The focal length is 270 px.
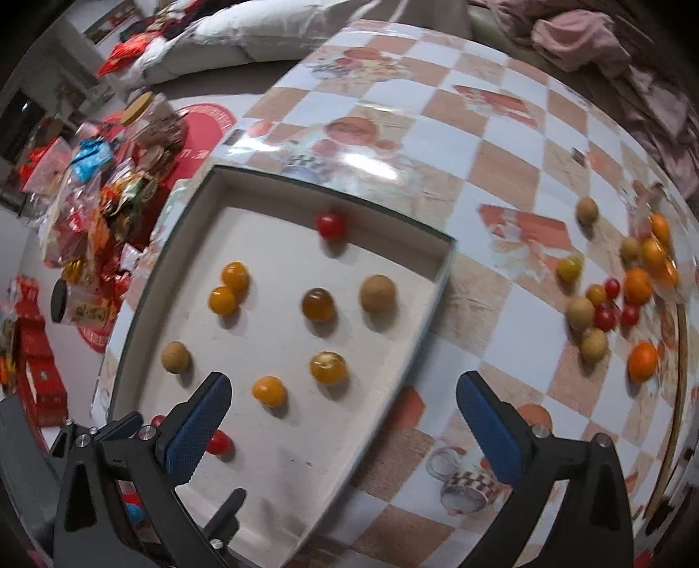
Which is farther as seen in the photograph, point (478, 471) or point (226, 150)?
point (226, 150)

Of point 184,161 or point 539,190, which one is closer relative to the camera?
point 539,190

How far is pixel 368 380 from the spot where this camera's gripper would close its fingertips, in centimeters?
5.2

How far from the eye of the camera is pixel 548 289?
167 mm

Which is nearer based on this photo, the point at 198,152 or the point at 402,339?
the point at 402,339

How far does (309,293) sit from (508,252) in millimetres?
154

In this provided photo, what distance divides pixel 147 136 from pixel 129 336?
1.956 ft

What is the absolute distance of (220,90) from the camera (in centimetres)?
108.5

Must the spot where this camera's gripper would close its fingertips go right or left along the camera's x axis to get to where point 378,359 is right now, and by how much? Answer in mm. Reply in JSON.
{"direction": "right", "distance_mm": 23}

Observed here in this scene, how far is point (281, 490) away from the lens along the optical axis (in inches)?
6.53

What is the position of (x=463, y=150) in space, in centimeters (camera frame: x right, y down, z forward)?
(10.9, -13.5, 20.0)

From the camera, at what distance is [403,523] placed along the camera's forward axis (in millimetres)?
151

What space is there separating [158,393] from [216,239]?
15.4 centimetres

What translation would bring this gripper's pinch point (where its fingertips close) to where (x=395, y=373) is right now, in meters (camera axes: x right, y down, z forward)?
(0.034, 0.014, 0.044)

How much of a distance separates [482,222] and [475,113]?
13.8 centimetres

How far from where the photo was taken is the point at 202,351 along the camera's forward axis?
0.645ft

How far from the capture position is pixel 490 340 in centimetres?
16.9

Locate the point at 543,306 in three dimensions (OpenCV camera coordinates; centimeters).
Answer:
(15.5, 0.6, 16.6)

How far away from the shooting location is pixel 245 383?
0.610 ft

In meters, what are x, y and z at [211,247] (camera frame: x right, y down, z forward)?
(-0.117, -0.046, 0.216)

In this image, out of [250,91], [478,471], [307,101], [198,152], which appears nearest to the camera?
[478,471]

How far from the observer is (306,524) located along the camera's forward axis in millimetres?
157

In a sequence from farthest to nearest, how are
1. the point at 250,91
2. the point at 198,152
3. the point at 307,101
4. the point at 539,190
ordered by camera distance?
the point at 250,91 > the point at 198,152 > the point at 307,101 > the point at 539,190

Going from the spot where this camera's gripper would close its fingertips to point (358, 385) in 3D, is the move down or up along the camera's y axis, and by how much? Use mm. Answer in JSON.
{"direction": "down", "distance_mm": 22}

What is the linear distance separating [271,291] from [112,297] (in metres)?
0.51

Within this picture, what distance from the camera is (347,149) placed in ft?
0.71

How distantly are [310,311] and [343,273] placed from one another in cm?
3.9
